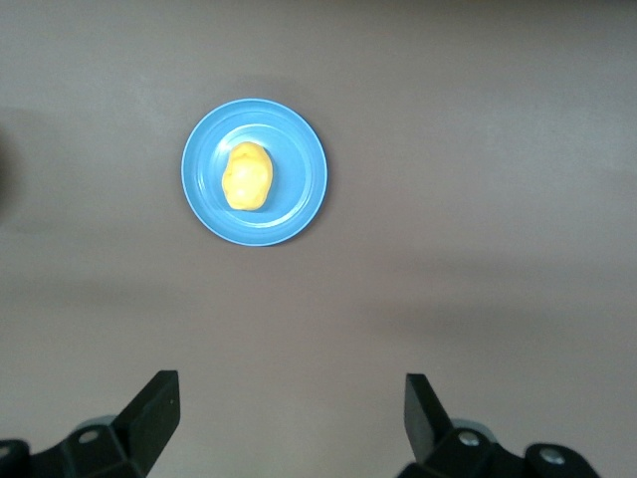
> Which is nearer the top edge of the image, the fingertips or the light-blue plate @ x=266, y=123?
the light-blue plate @ x=266, y=123
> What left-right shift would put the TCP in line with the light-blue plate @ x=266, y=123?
left 0.06 meters
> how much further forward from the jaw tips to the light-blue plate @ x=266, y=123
0.39 meters
